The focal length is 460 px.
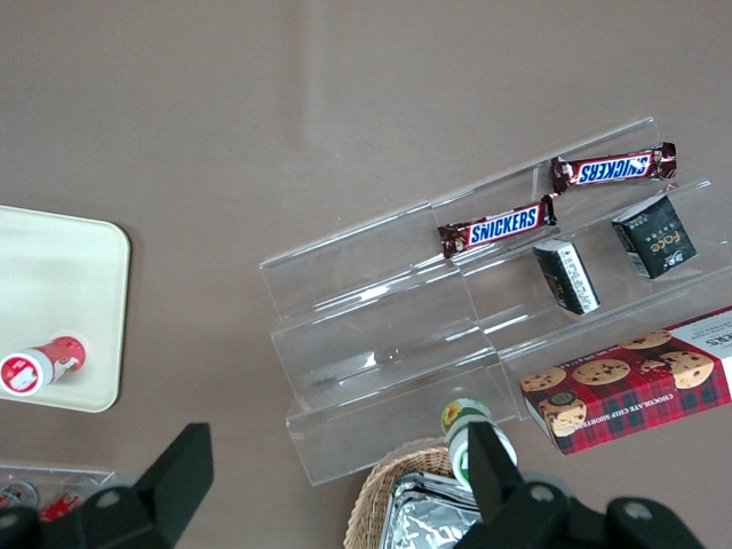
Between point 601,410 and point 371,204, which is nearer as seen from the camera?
point 601,410

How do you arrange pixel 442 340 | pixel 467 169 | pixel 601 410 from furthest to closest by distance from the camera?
pixel 467 169
pixel 442 340
pixel 601 410

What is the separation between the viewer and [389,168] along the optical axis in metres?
0.570

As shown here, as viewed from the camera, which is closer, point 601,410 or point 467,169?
point 601,410

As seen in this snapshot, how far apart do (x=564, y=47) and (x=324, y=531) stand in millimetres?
702

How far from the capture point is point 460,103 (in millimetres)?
560

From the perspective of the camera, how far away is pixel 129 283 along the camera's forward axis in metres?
0.590

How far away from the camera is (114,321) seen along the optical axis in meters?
0.596

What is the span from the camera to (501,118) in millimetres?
563

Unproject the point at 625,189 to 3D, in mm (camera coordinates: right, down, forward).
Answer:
(305, -99, 552)

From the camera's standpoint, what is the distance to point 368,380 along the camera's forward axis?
56.6 centimetres

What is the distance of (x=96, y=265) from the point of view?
23.14 inches

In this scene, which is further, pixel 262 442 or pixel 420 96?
pixel 262 442

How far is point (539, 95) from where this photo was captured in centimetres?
56.0

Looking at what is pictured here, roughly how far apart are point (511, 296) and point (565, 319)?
70mm

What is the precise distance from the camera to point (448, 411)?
40.8 cm

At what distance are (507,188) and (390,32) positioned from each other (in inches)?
9.28

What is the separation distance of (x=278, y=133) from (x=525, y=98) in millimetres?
308

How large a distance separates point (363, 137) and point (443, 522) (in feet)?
1.540

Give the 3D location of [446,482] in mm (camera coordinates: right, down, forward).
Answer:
(88, 253, 546)

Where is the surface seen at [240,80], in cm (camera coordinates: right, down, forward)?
(-16.2, -23.3, 55.8)

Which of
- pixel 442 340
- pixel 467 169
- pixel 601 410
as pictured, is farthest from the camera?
pixel 467 169

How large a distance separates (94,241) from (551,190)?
580mm
